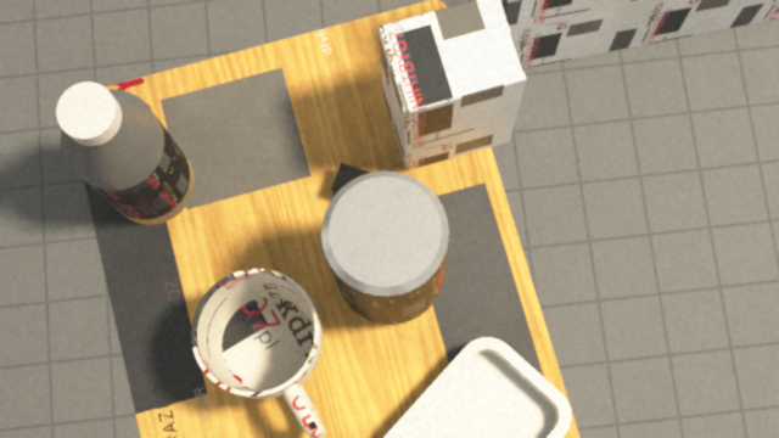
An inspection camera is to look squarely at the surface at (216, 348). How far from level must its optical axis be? Around 9°.
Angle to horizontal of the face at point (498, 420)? Around 0°.
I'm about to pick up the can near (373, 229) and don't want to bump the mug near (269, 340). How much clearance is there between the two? Around 1.7 centimeters.
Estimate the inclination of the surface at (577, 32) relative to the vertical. Around 0°.
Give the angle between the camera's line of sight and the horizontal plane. Around 77°.
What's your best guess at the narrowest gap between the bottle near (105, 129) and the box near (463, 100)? Around 12.9 centimeters.
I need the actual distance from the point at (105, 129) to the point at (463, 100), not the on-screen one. Around 18.7 centimeters.
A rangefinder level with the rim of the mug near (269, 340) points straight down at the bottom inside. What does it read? Around 6.0 centimeters.
